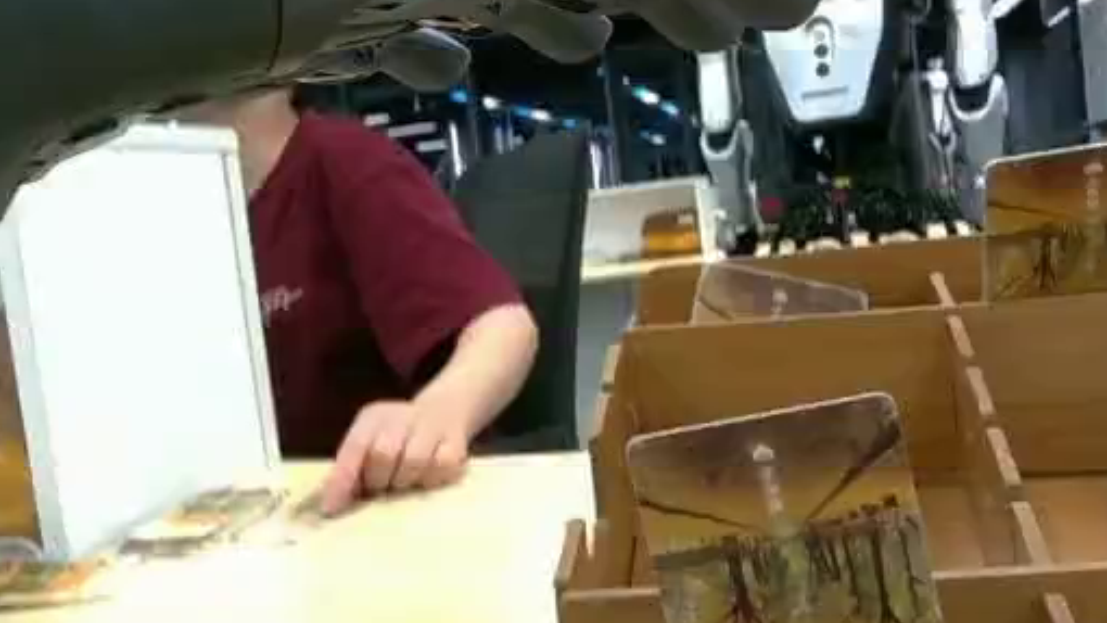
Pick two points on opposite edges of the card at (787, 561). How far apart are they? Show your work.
True size: about 5.2 cm
Edge pixels: (659, 586), (926, 536)
Apparent size = sqrt((926 - 659)^2 + (586 - 536)^2) = 272 px
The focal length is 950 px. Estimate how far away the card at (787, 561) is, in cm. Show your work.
Distance = focal length * true size / apparent size = 950 * 5.2 / 272 = 18.2 cm
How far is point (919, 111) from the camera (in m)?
2.06
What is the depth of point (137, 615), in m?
0.46
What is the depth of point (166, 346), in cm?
61.8
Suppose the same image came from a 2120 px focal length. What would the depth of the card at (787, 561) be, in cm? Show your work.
Distance = focal length * true size / apparent size = 2120 * 5.2 / 272 = 40.5 cm
